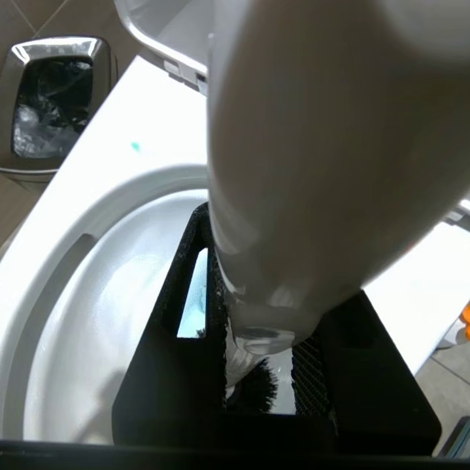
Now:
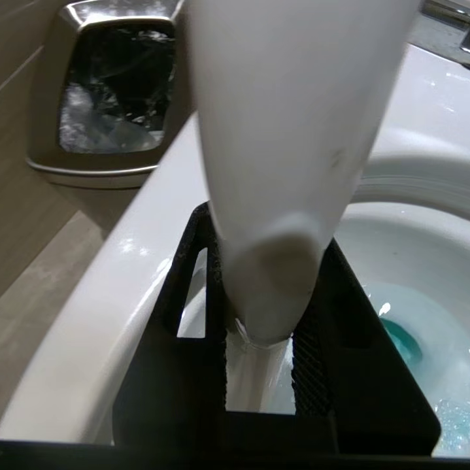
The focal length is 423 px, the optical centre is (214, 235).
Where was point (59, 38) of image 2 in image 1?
[9, 72]
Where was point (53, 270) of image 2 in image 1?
hidden
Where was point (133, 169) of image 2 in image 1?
hidden
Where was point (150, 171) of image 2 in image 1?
hidden
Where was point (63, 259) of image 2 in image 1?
hidden
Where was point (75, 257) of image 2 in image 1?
hidden
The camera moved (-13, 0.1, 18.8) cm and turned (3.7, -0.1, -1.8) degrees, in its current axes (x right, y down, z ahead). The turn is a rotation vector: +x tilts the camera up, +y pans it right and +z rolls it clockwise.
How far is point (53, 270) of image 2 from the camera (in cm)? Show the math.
In image 1: hidden, so can't triangulate
Depth ≈ 72.0 cm
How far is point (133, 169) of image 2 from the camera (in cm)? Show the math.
In image 1: hidden, so can't triangulate
Depth ≈ 40.6 cm
